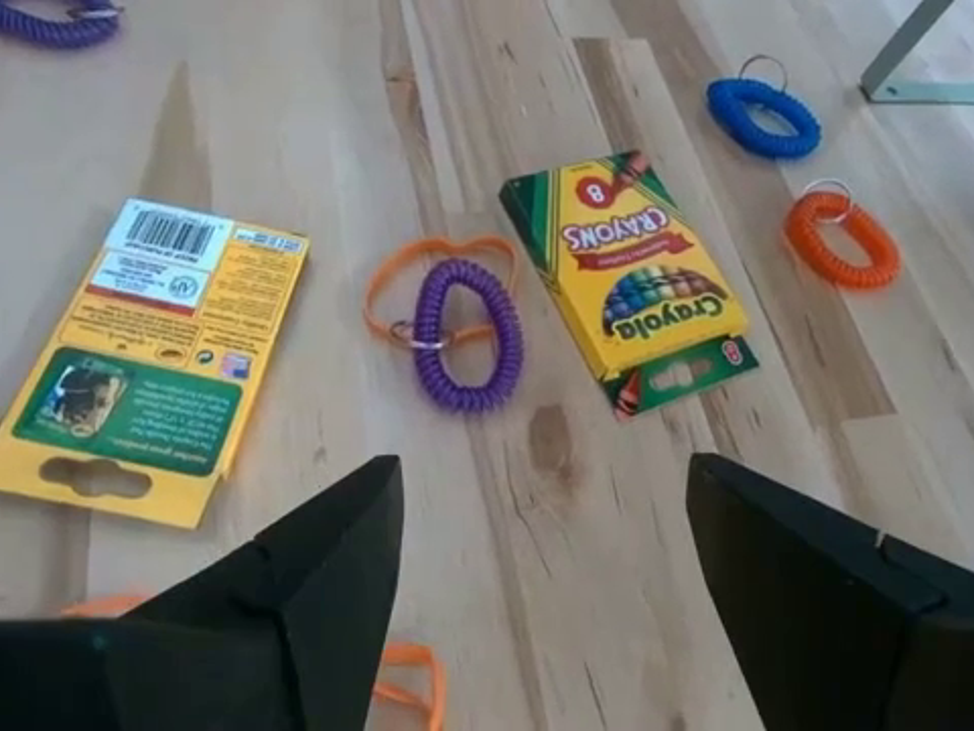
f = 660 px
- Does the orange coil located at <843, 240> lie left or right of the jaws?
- right
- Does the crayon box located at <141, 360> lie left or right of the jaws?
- left
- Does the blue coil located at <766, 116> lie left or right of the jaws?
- right
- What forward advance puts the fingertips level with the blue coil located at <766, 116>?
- 27.3 cm
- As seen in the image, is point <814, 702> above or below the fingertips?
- below
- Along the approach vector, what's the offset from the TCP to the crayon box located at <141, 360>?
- 11.0 cm
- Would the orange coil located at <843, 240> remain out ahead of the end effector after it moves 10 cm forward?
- yes
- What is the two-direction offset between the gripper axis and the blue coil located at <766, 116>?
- right 13.0 cm / up 5.5 cm
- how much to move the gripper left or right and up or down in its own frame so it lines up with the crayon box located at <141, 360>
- left 13.1 cm / down 2.2 cm
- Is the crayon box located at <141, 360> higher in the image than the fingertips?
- yes
